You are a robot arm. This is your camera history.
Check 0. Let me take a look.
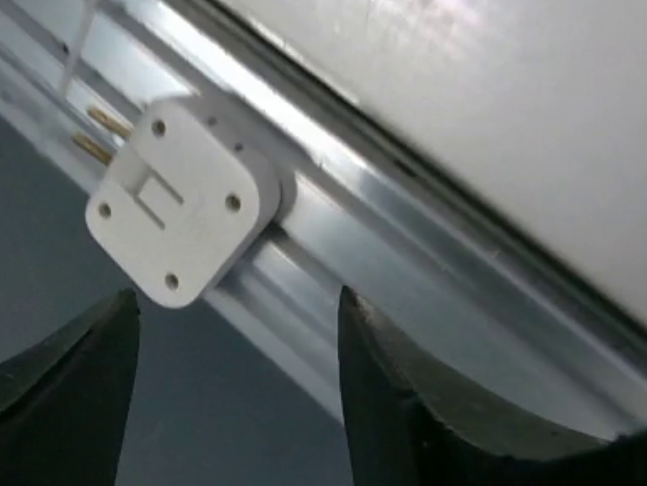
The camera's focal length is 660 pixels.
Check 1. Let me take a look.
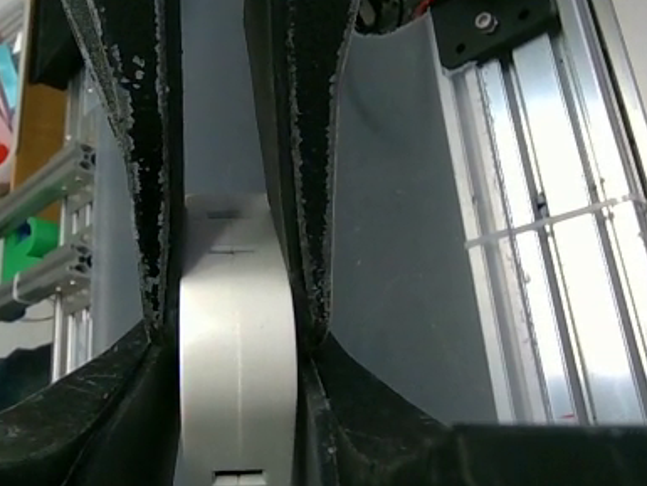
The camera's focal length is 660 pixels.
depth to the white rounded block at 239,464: 11 cm
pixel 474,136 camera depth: 40 cm
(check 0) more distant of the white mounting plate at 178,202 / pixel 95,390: the white mounting plate at 178,202
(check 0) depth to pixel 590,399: 20 cm
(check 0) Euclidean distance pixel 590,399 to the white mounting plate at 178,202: 14 cm
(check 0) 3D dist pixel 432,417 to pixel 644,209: 12 cm
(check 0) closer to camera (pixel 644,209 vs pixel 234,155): pixel 644,209
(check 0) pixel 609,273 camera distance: 19 cm
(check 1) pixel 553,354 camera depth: 34 cm
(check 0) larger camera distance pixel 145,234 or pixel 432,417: pixel 145,234
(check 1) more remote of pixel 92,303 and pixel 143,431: pixel 92,303
